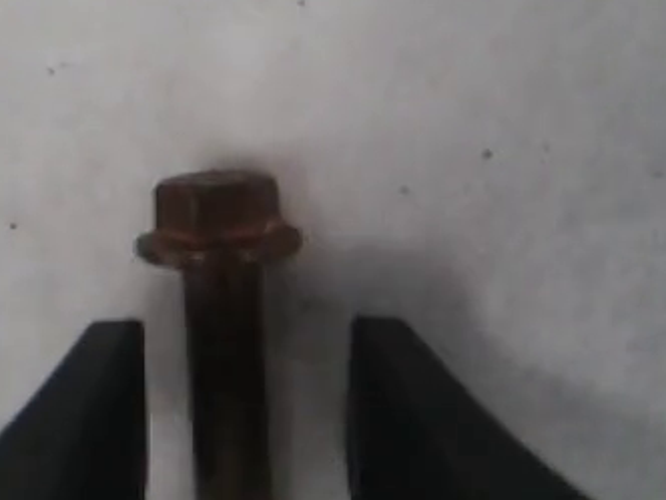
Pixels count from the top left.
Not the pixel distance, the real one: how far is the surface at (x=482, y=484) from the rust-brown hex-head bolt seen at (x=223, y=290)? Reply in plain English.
As the crow flies, the surface at (x=482, y=484) to the rust-brown hex-head bolt seen at (x=223, y=290) is 46 mm.

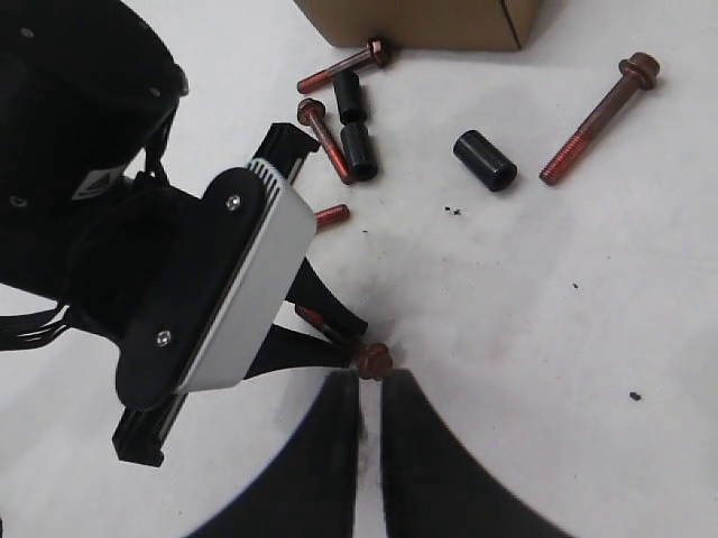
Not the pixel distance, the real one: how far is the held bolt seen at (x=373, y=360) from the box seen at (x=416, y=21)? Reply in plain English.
As the crow flies, the held bolt seen at (x=373, y=360) to the box seen at (x=416, y=21) is 199 mm.

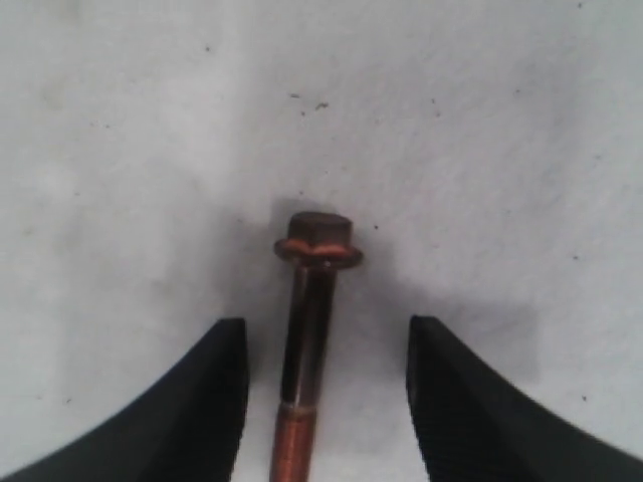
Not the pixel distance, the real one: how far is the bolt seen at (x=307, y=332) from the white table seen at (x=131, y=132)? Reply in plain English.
As the crow flies, the bolt seen at (x=307, y=332) to the white table seen at (x=131, y=132) is 63 mm.

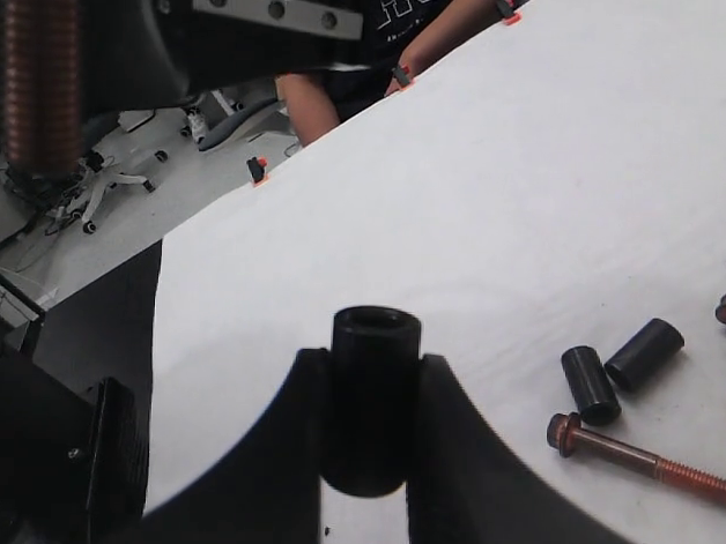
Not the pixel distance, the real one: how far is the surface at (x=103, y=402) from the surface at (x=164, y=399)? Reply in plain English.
As the crow flies, the surface at (x=103, y=402) to the surface at (x=164, y=399) is 64 mm.

